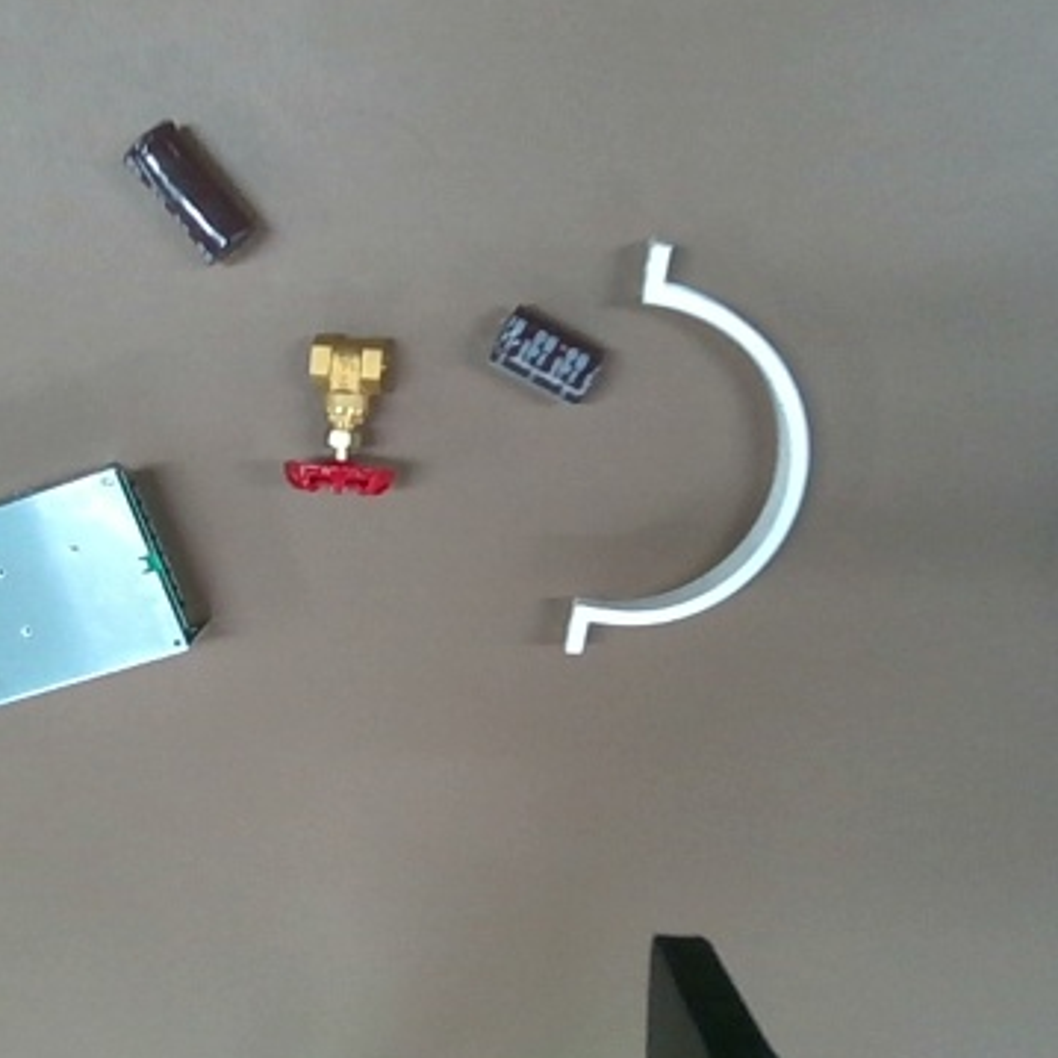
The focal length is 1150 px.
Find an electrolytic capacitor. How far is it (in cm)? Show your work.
Position in the image: (169, 157)
Edge pixels: (145, 133), (239, 247)
Size in pixels = sqrt((239 - 145)^2 + (247 - 133)^2) = 148 px
Physical size: about 6.4 cm
Depth = focal length * physical size / size in pixels = 1150 * 6.4 / 148 = 49.7 cm
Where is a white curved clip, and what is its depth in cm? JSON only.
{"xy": [750, 555], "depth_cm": 54.1}
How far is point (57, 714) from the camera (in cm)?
63.3
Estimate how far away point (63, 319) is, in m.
0.564
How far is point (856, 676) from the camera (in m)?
0.575
